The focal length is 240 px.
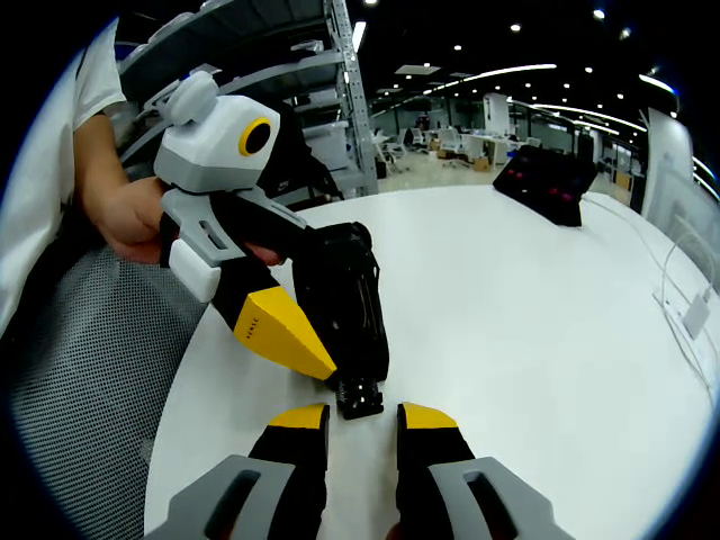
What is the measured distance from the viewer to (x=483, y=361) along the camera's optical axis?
0.459ft

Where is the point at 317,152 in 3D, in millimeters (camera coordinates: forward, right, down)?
(1026, -226, -655)

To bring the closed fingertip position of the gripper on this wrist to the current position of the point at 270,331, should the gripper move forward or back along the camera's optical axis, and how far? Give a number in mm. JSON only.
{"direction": "back", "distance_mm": 33}

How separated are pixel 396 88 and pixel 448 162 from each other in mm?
2609

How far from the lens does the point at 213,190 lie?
114 mm

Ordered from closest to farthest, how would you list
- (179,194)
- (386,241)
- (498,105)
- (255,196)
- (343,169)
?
1. (179,194)
2. (255,196)
3. (386,241)
4. (343,169)
5. (498,105)

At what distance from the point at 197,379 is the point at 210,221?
0.141 metres

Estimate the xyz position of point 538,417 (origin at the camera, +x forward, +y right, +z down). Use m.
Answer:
(0.098, 0.105, 0.080)

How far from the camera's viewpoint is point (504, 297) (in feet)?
0.590

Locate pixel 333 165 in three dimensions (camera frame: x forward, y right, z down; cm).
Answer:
(109.8, -15.3, -60.9)

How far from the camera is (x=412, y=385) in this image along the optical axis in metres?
0.138

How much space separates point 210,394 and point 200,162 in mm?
163

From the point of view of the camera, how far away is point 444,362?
0.478 feet

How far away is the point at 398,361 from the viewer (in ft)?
0.502

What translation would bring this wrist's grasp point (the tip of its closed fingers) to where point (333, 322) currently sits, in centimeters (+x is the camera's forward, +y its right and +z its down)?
(0.2, -2.0, -4.2)

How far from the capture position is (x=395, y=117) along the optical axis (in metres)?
4.604

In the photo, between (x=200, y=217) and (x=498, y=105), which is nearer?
(x=200, y=217)

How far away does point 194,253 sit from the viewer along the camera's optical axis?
0.086 m

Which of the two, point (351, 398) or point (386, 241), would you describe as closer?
point (351, 398)

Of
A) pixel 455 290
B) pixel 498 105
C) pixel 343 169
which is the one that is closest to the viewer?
pixel 455 290

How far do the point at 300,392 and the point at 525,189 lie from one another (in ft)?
1.577

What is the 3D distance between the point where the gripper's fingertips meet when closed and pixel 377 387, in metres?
0.006

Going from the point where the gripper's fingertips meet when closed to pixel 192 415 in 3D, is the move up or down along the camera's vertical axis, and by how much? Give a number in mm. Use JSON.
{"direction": "down", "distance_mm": 39}

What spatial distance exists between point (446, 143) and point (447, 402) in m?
4.707

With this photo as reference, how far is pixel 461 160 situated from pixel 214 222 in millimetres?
4535

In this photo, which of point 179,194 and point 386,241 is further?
point 386,241

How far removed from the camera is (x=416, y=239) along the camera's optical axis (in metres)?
0.275
